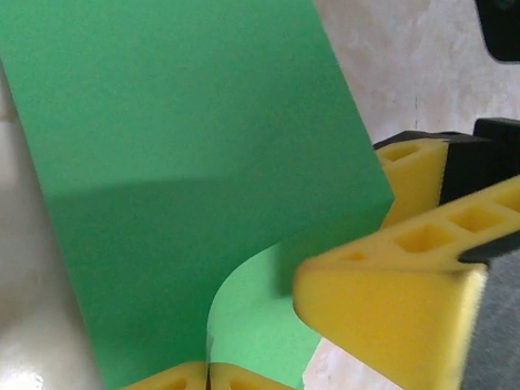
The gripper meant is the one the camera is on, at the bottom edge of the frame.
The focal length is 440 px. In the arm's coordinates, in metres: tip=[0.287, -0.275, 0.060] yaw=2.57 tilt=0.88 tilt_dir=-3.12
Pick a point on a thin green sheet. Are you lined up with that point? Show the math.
Thin green sheet: pixel (169, 144)
Spot straight below the gripper: (129, 354)
Gap right in the image ~ 0.006 m
Gap up in the image ~ 0.055 m
Image right, in the arm's axes = (cos(yaw), sin(yaw)) = (cos(2.57), sin(2.57)) = (-0.841, 0.541)
Image up, in the arm's axes = (-sin(yaw), cos(yaw)) = (-0.541, -0.841)
Move = gap right * image right + gap up * image up = 0.006 * (-0.841, 0.541) + 0.055 * (-0.541, -0.841) = (-0.035, -0.043) m
New position = tip + move = (0.287, -0.275) + (-0.035, -0.043) = (0.252, -0.318) m
Distance to move = sqrt((-0.035)**2 + (-0.043)**2) = 0.055 m
Lined up (within 0.02 m)? 0.055 >= 0.02, so no
